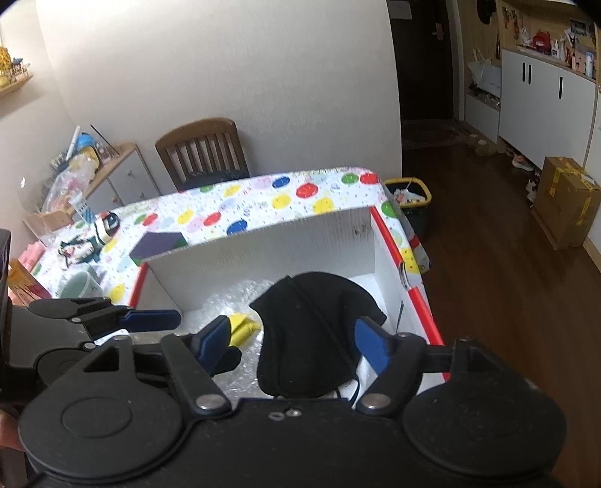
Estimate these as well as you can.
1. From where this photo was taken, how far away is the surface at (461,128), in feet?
6.9 feet
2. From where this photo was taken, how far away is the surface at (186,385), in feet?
0.2 feet
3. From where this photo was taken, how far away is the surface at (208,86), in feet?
3.2 feet
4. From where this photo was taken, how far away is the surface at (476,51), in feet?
5.3 feet
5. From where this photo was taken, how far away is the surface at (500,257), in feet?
3.7 feet
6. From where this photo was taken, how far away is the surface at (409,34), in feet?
5.8 feet
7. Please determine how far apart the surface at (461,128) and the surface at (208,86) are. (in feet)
7.6 feet
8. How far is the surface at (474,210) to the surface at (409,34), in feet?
5.8 feet
